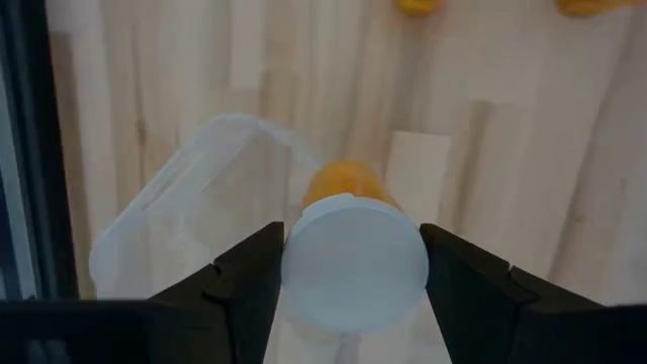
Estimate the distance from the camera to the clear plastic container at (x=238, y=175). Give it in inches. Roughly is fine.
Roughly 10 inches from the viewpoint.
